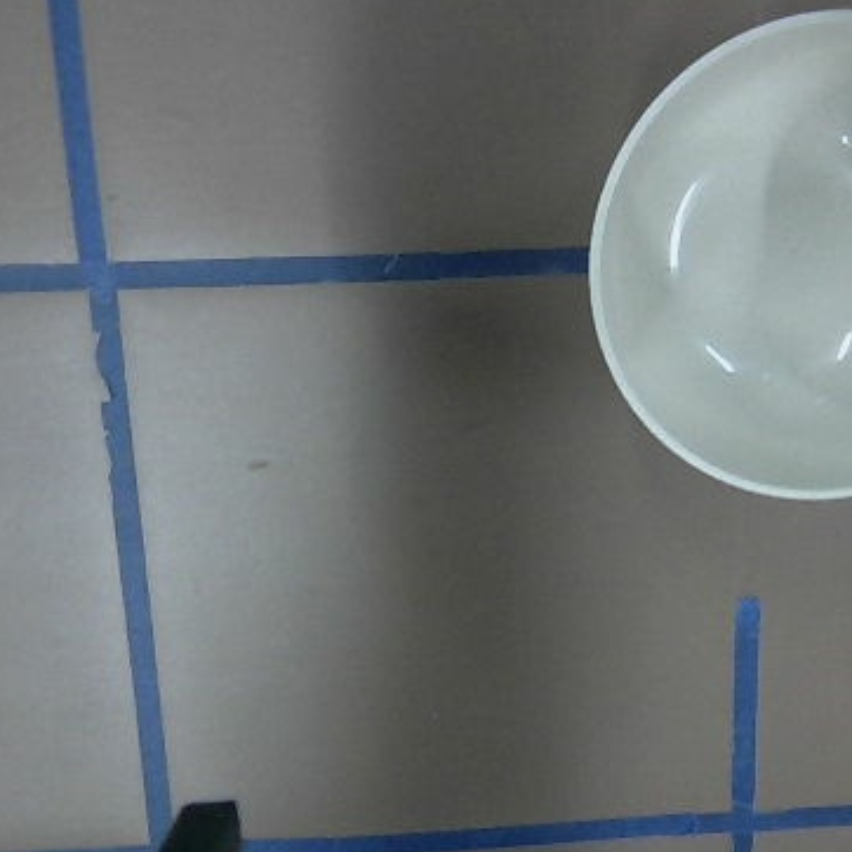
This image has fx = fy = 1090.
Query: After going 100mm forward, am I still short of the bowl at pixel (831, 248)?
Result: Yes
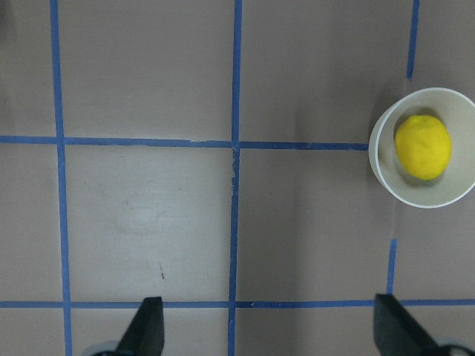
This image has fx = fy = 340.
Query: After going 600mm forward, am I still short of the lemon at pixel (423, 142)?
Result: No
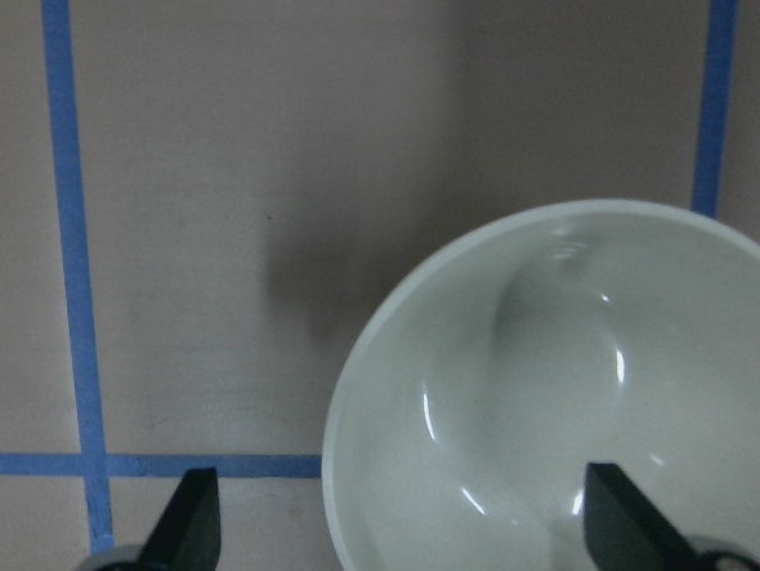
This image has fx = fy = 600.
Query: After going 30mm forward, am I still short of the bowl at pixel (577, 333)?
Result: Yes
